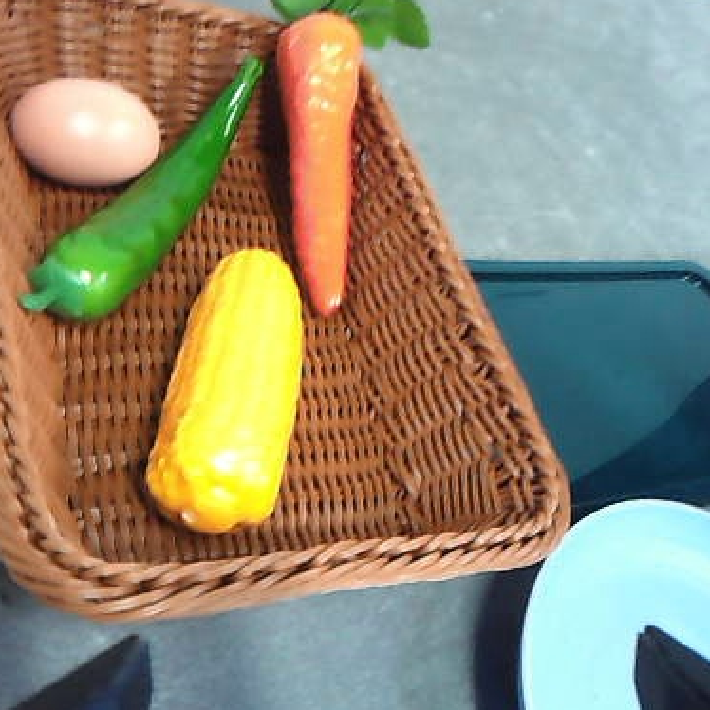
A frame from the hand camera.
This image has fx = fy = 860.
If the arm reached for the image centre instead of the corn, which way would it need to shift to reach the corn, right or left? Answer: left
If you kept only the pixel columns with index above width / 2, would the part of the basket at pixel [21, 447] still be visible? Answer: no
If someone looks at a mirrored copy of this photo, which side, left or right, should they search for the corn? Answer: right
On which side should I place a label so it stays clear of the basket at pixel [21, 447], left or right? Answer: right
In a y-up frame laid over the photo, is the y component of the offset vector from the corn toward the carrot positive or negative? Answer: positive
